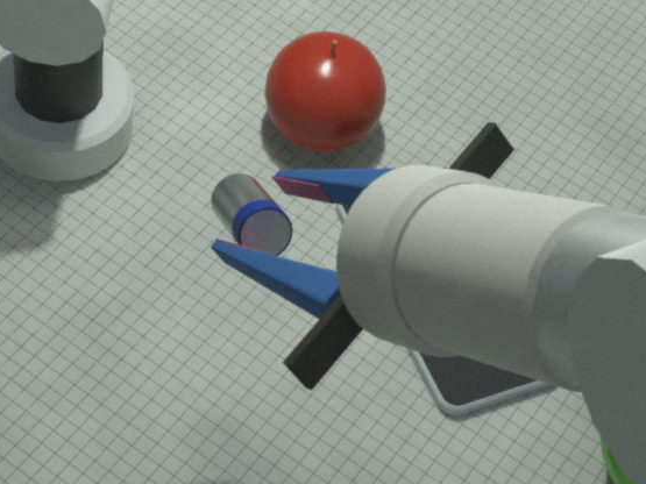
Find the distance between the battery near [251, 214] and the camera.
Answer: Approx. 69.2 cm
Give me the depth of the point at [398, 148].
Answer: Approx. 95.4 cm
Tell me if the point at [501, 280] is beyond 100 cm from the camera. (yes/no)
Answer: No
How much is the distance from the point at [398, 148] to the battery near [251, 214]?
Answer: Approx. 27.8 cm
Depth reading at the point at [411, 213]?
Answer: Approx. 56.9 cm
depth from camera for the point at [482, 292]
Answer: Approx. 52.2 cm
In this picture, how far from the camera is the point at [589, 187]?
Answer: Approx. 95.5 cm
